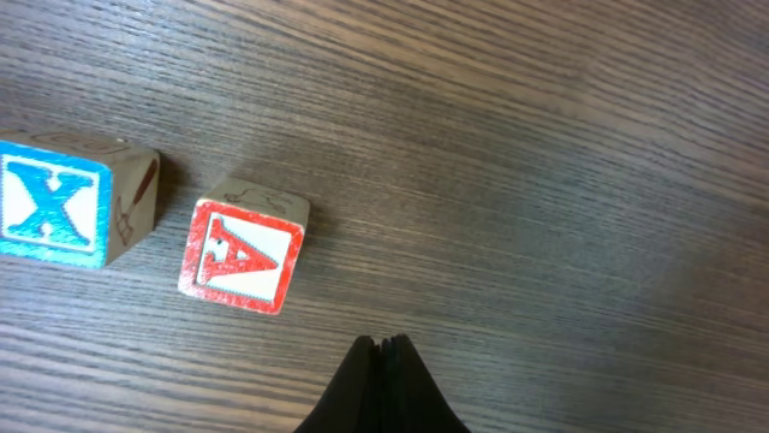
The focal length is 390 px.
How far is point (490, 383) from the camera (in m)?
0.172
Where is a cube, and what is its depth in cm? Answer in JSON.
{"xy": [78, 179], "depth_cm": 9.7}
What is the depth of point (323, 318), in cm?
15.1
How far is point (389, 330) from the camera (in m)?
0.157
